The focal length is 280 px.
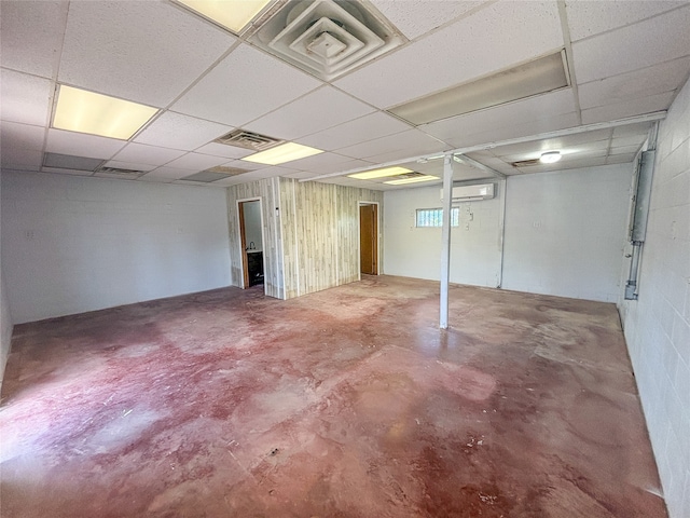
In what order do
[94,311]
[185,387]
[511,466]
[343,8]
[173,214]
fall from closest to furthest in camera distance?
1. [343,8]
2. [511,466]
3. [185,387]
4. [94,311]
5. [173,214]

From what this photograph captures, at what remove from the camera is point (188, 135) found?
118 inches

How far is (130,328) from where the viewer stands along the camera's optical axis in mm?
4270

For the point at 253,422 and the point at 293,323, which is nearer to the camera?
the point at 253,422

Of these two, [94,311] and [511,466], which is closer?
[511,466]

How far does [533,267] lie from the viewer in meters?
5.78

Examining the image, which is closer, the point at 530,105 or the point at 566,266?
the point at 530,105

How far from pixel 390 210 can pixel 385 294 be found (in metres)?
2.96

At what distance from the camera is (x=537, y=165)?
4922 millimetres

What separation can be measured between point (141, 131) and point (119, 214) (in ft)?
11.3

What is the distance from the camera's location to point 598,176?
4945 millimetres

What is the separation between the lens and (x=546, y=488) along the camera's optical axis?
1.58m

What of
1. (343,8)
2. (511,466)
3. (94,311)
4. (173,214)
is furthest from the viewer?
(173,214)

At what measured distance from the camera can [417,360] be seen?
308 cm

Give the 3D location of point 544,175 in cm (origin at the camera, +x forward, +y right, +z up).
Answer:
(549, 392, 164)

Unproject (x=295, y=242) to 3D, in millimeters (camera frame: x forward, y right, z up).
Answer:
(5930, -1039, 354)

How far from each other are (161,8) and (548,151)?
15.2 feet

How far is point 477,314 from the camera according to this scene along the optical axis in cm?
457

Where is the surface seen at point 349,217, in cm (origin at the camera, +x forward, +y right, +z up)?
(726, 13, 108)

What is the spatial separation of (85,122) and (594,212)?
7.36 meters

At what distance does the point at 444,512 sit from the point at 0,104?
4.12 m

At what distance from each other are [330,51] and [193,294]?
6.19 metres

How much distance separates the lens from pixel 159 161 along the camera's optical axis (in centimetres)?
410
